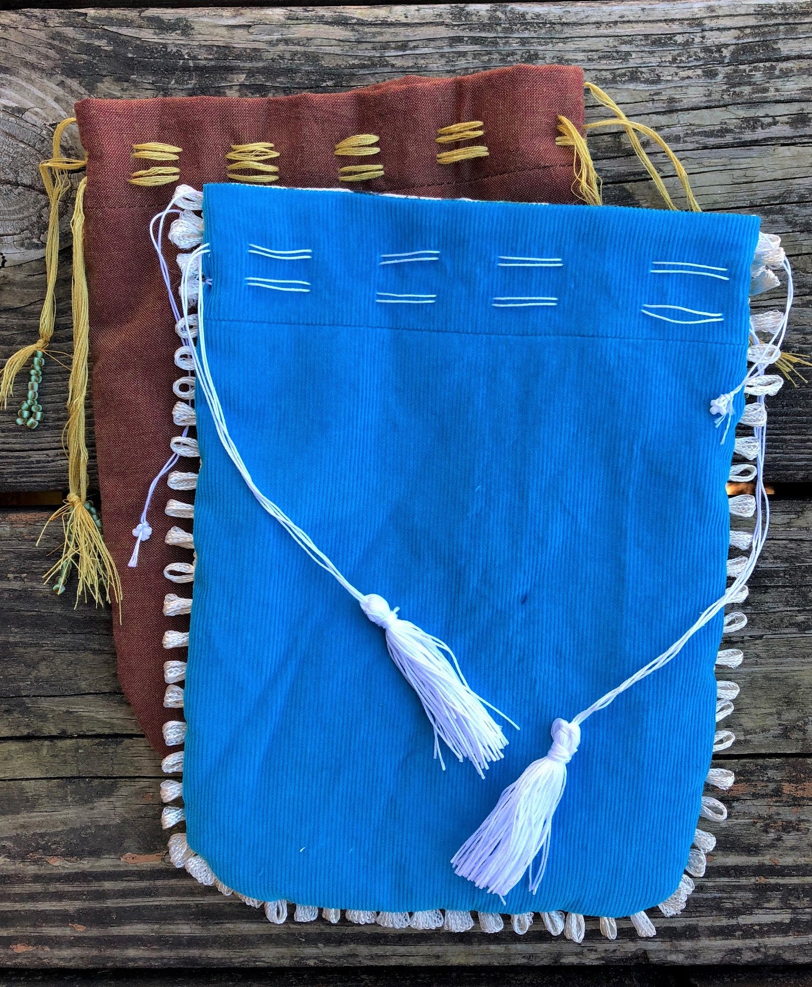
The range from the camera to the yellow tassel at 78,505 is 11 inches.
The direct distance between the brown fabric pouch at 302,164 and the yellow tassel at 78,505 works out to 5 inches.
Of the blue corduroy pouch at 479,540 and pixel 5,796, the one farther from the camera is pixel 5,796.
In camera coordinates, the brown fabric pouch at 302,164 has a depth of 11 inches.
Straight-line distance, the blue corduroy pouch at 479,540 to the beaded strand at 32,400: 6 inches.
The beaded strand at 32,400 has a depth from the camera of 11 inches.
